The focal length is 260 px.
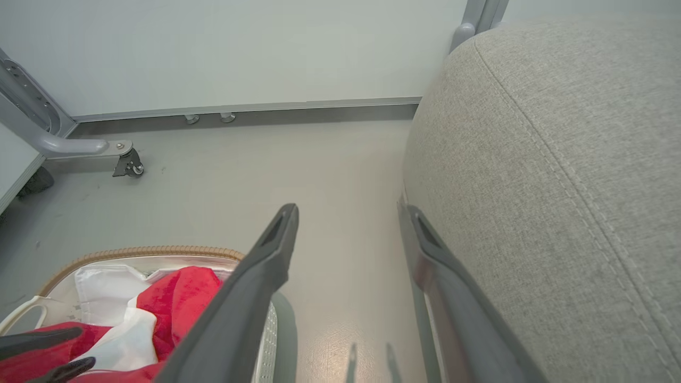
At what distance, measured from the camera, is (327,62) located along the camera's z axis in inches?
21.57

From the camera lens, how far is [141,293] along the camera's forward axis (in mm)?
346

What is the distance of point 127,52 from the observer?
51.7cm

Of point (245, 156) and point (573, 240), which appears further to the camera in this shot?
point (245, 156)

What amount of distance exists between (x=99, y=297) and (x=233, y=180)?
12.22 inches

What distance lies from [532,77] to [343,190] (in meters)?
0.39

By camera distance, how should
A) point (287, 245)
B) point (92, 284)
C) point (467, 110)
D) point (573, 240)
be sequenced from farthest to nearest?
point (92, 284) → point (467, 110) → point (573, 240) → point (287, 245)

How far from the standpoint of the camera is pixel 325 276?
1.463ft

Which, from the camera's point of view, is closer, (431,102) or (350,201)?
(431,102)

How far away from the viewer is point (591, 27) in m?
0.21

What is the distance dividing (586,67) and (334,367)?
17.09 inches

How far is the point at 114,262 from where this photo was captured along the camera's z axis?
332 millimetres

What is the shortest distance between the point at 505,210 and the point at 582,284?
60 mm

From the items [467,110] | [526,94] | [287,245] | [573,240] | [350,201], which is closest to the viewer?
[287,245]

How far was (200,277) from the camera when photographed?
0.31m

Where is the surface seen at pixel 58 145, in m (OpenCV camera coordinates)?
(-0.615, -0.098, 0.542)

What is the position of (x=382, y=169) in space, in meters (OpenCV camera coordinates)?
(0.096, -0.047, 0.583)

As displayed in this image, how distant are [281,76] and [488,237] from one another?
0.53 m

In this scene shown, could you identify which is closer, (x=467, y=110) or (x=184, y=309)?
(x=467, y=110)

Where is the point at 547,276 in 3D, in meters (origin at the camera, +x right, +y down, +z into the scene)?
(0.117, 0.049, 0.144)

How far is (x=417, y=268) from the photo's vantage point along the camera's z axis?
0.09m

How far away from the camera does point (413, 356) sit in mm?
372

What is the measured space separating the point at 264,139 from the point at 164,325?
45.7 cm
